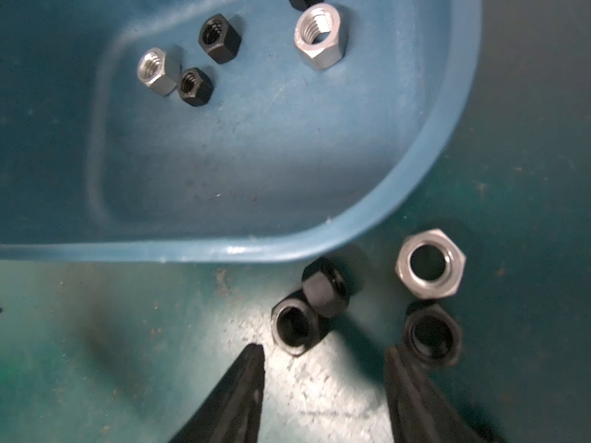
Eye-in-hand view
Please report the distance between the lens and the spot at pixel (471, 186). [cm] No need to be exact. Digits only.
10
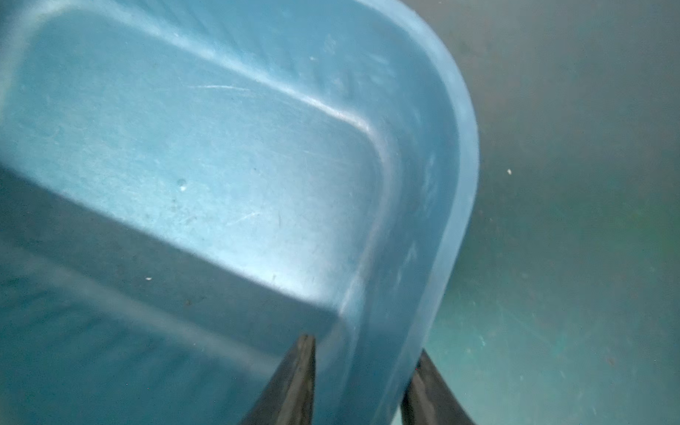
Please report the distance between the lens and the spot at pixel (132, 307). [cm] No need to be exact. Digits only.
14
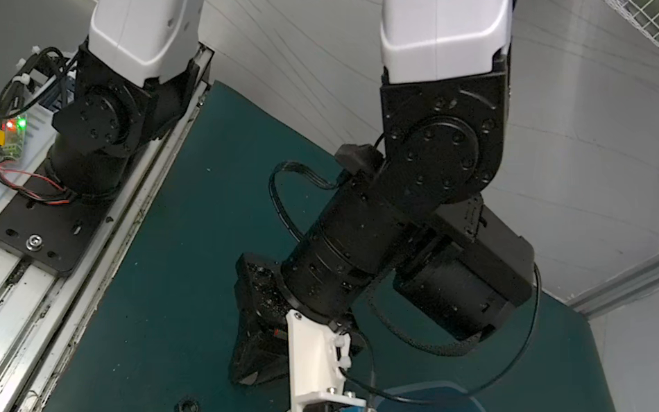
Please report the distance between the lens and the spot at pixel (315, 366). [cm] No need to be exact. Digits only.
32
